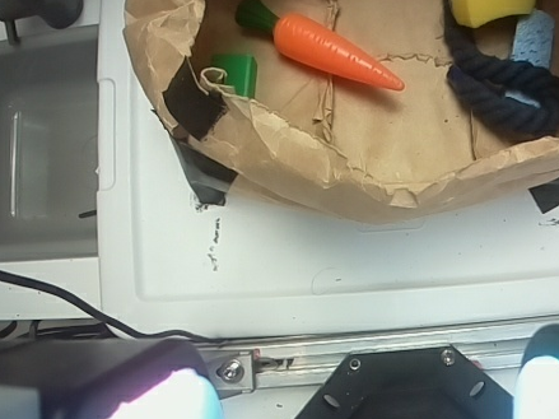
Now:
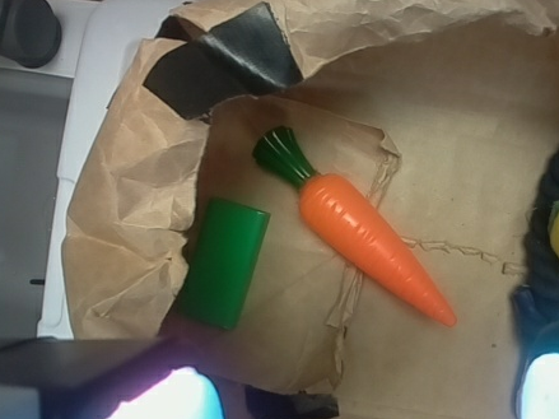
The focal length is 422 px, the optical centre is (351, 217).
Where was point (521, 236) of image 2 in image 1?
[441, 37]
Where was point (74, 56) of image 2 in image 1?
[96, 8]
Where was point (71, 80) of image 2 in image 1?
[97, 24]
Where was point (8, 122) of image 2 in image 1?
[50, 70]
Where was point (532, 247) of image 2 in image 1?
[450, 39]
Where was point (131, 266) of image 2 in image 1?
[171, 2]
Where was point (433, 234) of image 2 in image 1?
[378, 51]
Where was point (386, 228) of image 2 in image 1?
[338, 37]
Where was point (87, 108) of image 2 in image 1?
[111, 33]
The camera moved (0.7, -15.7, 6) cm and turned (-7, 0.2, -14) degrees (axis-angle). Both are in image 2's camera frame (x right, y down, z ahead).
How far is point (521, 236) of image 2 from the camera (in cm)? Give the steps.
Same point in image 1: (441, 37)
Lens distortion: small
Corrected for the turn = (441, 37) rotated by (7, -0.2, 14) degrees = (494, 3)
Parallax in y = 3 - 236 = -233 px
Pixels from centre = 3 - 217 = -214 px
Depth = (focal length × move down - pixels from centre × move ahead) / parallax = (422 × (-15.7) - (-214) × 6) / (-233) = (-6625.4 - (-1284)) / (-233) = -5341.4 / (-233) = 22.9 cm
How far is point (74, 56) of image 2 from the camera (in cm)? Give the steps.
Same point in image 1: (96, 8)
Lens distortion: too large to triangulate
Depth ≈ 23.4 cm
